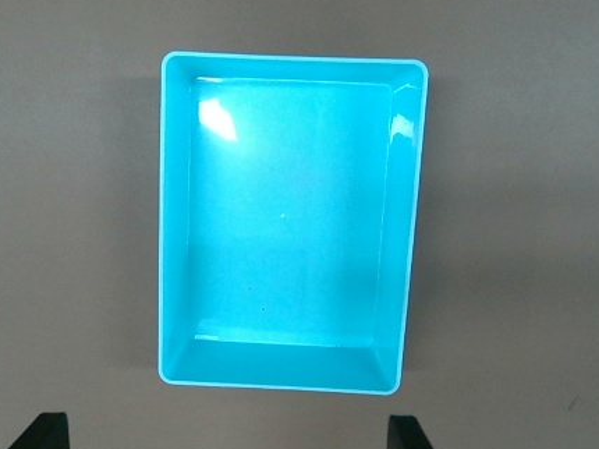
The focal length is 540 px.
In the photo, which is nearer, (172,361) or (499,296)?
(172,361)

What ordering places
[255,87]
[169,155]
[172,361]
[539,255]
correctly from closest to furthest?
1. [169,155]
2. [172,361]
3. [255,87]
4. [539,255]

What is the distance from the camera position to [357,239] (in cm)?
61.8

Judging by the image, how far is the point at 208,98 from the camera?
0.589m

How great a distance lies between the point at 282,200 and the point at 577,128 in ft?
1.086

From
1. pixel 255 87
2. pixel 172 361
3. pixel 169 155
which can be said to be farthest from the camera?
pixel 255 87

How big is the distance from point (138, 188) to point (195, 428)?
0.978 feet

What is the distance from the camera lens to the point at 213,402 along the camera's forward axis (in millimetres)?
640

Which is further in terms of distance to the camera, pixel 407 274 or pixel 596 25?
pixel 596 25

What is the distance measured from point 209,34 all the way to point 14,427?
0.525m

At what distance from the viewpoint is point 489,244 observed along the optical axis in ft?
2.052

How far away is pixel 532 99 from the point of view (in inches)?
23.78

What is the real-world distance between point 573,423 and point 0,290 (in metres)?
0.702

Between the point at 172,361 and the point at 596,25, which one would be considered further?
the point at 596,25

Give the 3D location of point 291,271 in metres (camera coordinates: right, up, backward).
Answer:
(-0.010, -0.054, -0.621)

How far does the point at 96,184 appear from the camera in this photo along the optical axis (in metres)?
0.597

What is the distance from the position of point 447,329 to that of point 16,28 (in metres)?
0.590

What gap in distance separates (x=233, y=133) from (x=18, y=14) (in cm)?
26.4

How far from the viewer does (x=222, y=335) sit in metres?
0.629

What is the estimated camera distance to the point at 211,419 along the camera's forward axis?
2.110 ft

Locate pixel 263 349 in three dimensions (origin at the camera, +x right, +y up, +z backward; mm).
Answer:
(-42, -144, -616)

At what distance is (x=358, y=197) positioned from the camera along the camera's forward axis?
0.611m

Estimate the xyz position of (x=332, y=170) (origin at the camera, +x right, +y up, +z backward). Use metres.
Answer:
(0.035, 0.059, -0.606)
